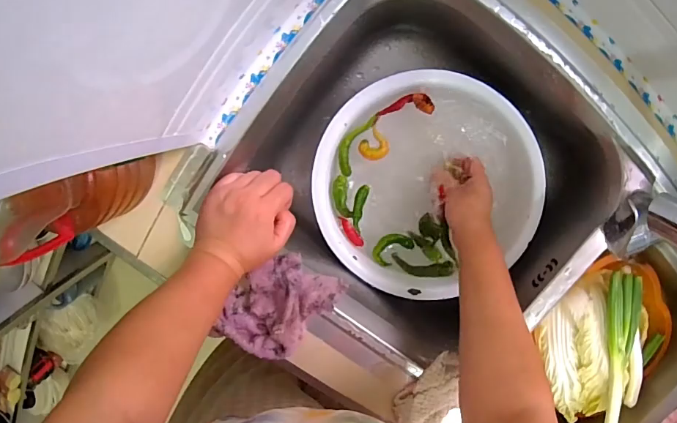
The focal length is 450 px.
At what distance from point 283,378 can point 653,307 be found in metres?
0.609

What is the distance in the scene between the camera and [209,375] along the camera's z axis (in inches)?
28.11

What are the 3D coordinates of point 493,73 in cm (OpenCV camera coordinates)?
(19.7, -18.9, 55.0)

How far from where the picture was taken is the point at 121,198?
0.415 metres

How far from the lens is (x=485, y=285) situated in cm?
47.4

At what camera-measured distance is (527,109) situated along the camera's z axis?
1.910ft

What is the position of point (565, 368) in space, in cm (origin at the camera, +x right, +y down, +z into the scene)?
(33.3, 21.8, 56.7)

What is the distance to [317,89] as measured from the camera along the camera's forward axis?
575 millimetres

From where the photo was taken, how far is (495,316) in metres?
0.445

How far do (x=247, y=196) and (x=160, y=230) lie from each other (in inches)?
5.10

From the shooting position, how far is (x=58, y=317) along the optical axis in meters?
1.176

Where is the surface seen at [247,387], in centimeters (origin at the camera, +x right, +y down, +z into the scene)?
(-13.8, 25.3, 61.5)

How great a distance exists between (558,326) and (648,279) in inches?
6.85

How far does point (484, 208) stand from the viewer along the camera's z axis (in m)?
0.538

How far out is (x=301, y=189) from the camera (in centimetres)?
65.5
